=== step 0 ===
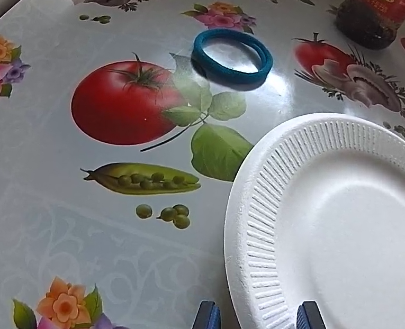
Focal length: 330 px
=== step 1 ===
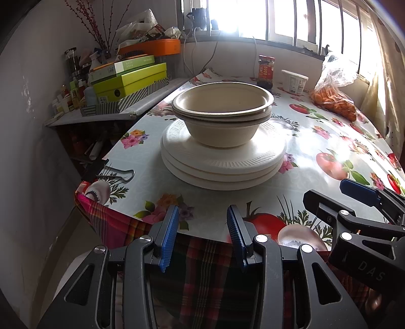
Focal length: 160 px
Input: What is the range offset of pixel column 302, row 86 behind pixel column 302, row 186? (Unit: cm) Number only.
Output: 29
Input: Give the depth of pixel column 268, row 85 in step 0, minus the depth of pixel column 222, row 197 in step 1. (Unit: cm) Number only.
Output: 5
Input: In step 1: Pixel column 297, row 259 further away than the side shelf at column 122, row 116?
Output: no
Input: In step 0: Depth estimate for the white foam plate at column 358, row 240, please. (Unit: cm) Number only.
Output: 15
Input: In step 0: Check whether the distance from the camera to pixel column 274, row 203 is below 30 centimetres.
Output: yes
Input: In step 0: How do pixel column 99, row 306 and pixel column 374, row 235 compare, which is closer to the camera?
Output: pixel column 99, row 306
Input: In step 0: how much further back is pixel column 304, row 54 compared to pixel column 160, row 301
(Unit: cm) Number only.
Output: 12
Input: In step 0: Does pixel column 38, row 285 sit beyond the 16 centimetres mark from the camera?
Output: no
